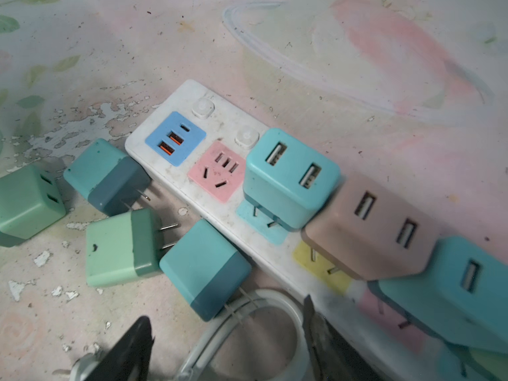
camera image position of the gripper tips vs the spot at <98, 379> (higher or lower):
higher
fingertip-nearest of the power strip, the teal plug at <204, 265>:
teal plug
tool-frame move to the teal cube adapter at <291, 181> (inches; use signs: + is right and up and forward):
1, 2, 1
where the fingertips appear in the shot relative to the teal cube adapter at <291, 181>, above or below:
below
